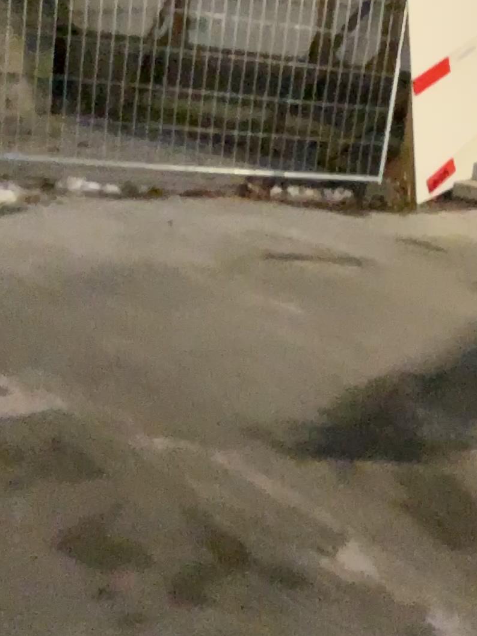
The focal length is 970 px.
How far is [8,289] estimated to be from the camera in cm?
464

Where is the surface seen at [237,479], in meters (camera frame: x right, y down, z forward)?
(0.00, 0.51, 3.12)

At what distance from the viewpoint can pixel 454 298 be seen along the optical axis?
4923 mm

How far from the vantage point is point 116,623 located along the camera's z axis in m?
2.39

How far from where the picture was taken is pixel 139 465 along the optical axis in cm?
318

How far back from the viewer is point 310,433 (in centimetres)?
345

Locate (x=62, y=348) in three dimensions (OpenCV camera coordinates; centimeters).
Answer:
(-74, 12, 410)

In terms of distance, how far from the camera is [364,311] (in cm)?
465

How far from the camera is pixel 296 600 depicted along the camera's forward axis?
8.23 feet

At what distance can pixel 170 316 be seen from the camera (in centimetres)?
448

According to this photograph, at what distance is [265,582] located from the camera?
2.57 metres

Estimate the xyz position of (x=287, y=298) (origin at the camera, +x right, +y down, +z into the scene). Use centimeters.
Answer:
(24, -10, 476)
